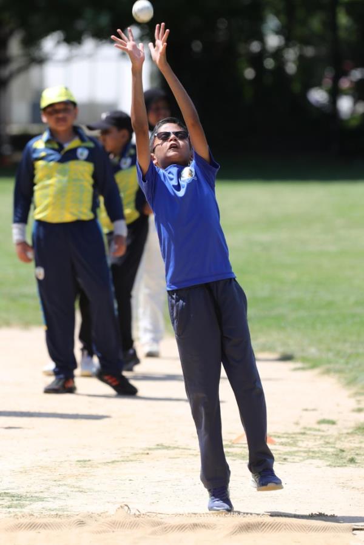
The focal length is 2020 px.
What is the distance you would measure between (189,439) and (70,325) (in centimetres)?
314

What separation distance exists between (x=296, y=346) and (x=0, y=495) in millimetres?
10486

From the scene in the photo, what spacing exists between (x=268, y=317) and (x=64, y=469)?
12.1m

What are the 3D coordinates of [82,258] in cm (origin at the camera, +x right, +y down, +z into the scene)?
(-78, -11, 1577)

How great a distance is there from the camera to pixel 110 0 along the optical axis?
60.3 metres

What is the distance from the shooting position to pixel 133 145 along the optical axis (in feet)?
59.6

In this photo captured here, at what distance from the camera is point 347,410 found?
602 inches

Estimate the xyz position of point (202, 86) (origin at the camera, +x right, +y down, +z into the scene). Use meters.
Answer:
(0.74, -6.61, 71.81)

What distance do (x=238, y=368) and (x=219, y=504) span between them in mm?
698

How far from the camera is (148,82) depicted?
230 feet

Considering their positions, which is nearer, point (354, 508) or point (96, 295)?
point (354, 508)

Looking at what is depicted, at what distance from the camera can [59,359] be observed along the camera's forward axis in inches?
639

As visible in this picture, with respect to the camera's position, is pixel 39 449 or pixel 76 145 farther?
pixel 76 145

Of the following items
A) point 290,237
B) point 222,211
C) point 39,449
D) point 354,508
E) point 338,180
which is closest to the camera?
point 354,508

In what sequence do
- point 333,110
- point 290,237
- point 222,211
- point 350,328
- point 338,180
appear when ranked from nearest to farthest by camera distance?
point 350,328 → point 290,237 → point 222,211 → point 338,180 → point 333,110

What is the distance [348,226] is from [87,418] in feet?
83.9

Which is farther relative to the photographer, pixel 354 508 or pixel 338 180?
pixel 338 180

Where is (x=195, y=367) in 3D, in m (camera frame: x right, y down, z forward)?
(0.07, 0.47, 10.05)

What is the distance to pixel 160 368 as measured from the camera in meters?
19.0

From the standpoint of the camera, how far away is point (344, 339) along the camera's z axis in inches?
822

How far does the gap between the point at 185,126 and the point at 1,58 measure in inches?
2352

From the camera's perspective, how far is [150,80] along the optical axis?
70875mm

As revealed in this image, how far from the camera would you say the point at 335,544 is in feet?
29.2
